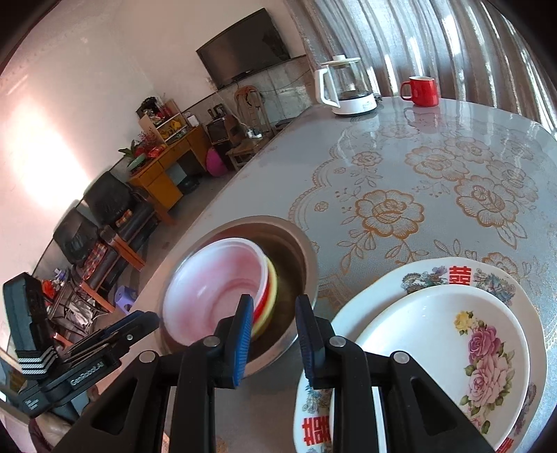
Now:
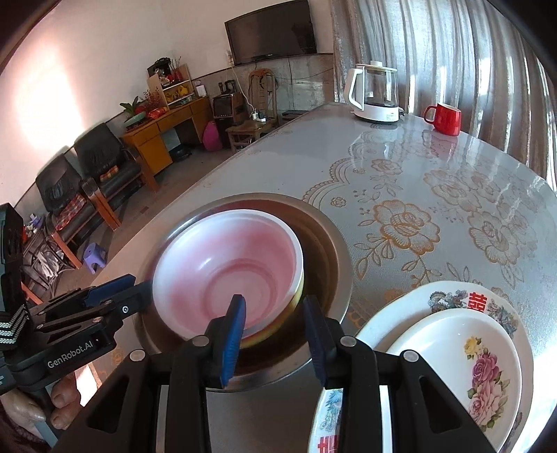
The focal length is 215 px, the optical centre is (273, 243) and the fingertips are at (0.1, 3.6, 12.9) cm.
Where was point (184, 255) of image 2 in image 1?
[185, 287]
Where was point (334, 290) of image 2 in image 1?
[305, 290]
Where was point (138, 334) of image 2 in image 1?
[159, 347]
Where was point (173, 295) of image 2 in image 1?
[181, 319]
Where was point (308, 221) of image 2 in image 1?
[284, 235]
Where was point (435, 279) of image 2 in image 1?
[421, 259]
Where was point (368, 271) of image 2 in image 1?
[351, 266]
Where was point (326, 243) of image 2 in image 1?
[299, 251]
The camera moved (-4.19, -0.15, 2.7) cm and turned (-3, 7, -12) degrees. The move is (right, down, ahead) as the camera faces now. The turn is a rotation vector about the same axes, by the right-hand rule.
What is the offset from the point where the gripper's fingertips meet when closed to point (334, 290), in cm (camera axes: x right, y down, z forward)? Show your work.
Match in image 1: (305, 290)
Lens distortion: small
With the camera's turn undone = (305, 290) rotated by (3, -7, 12) degrees = (269, 281)
Disparity in x = 269 − 334 = -65 px
Pixels from centre = 269 − 273 = -4 px
Depth = (focal length × move right − pixels from centre × move ahead) ÷ disparity = (215 × (-4.19) − (-4) × 2.7) ÷ (-65) = (-900.85 − (-10.8)) ÷ (-65) = -890.05 ÷ (-65) = 13.7 cm
Right of the camera ≈ 4.1 cm
Down from the camera ≈ 3.1 cm
From the fingertips = (right, down, depth) − fingertips = (4.1, 3.1, 13.7) − (0.1, 3.6, 12.9) = (4.0, -0.5, 0.8) cm
Would closing now pinch that exact spot? maybe
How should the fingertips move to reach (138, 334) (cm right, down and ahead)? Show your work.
Match in image 1: (159, 347)
Lens distortion: too large to triangulate
Depth by eye ≈ 12.6 cm
Right of the camera ≈ -10.1 cm
Down from the camera ≈ 6.8 cm
From the fingertips = (right, down, depth) − fingertips = (-10.1, 6.8, 12.6) − (0.1, 3.6, 12.9) = (-10.2, 3.2, -0.3) cm
Would closing now pinch that exact spot? no
